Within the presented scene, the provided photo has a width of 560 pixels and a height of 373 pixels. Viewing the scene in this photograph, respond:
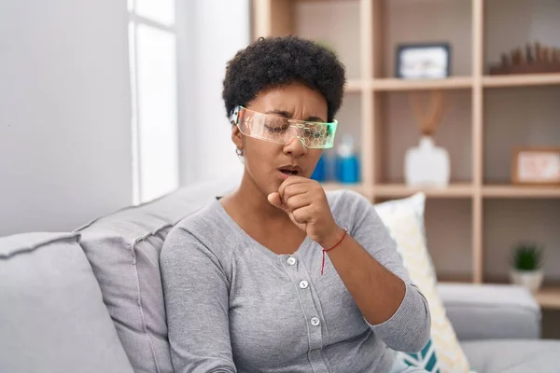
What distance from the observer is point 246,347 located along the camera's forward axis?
1462 millimetres

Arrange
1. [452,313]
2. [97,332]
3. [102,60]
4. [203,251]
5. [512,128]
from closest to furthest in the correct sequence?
[97,332] < [203,251] < [102,60] < [452,313] < [512,128]

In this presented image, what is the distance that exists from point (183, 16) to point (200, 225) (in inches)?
69.2

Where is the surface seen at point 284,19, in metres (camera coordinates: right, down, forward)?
(0.02, -0.82, 3.47)

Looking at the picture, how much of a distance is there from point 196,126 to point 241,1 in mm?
603

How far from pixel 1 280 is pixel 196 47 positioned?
2.30 meters

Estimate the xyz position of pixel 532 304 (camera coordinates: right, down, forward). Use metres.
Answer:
(0.81, 0.38, 2.28)

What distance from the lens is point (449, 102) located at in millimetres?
3494

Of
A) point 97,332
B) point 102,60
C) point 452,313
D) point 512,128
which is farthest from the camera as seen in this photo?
point 512,128

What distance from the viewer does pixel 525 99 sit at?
342 cm

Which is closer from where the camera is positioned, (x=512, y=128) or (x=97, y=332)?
(x=97, y=332)

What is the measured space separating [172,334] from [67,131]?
57 cm

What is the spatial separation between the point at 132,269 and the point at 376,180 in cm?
213

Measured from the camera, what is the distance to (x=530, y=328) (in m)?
2.25

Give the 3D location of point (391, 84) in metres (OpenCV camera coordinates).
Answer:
(0.50, -0.46, 3.20)

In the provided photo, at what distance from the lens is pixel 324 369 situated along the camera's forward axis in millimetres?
1505

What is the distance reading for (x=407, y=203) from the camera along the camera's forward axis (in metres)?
2.27

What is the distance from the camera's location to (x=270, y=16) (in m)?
3.25

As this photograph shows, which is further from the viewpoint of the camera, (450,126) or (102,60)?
(450,126)

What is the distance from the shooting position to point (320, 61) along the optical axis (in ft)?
5.13

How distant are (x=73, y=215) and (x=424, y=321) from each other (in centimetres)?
85

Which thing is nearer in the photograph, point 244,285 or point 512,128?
point 244,285

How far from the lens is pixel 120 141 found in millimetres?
1974
